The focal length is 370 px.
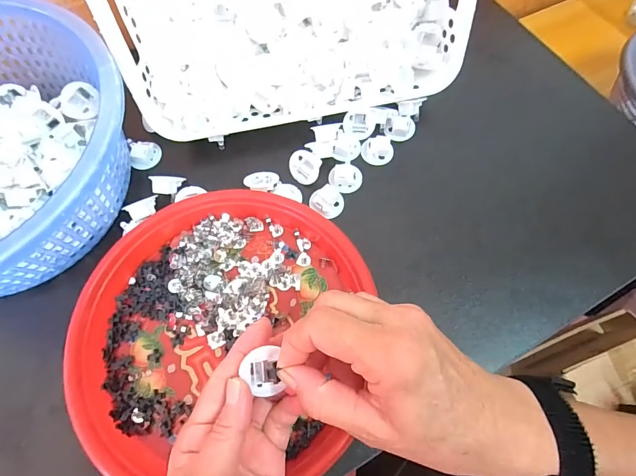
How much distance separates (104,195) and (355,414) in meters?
0.26

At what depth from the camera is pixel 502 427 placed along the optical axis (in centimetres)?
18.0

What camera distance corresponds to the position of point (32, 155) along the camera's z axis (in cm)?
32.8

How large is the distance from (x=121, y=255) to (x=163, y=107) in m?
0.14

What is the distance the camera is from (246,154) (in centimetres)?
42.9

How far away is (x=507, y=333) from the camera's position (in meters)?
0.31

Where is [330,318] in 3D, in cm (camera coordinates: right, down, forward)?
(0.6, 4.1, 18.5)

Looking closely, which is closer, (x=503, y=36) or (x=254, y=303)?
(x=254, y=303)

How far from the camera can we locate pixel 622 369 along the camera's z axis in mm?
539

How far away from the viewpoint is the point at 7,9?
0.33m

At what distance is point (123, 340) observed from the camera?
306 millimetres

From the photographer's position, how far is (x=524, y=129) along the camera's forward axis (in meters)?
0.41

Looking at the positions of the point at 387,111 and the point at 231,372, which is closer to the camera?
the point at 231,372

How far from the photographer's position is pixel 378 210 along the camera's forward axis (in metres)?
0.36

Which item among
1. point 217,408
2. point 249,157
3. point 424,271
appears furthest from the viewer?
point 249,157

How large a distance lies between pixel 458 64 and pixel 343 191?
0.17 meters

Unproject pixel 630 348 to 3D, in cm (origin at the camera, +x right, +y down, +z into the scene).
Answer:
(46.5, 16.4, 54.4)

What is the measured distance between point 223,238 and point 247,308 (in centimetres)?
7.0

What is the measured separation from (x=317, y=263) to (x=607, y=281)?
0.26 meters

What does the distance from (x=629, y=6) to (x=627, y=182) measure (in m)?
0.74

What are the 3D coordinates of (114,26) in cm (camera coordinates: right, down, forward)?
(-16.3, -17.0, 29.3)

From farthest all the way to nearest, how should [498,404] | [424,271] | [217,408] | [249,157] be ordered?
[249,157] → [424,271] → [217,408] → [498,404]

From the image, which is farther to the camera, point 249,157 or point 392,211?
point 249,157
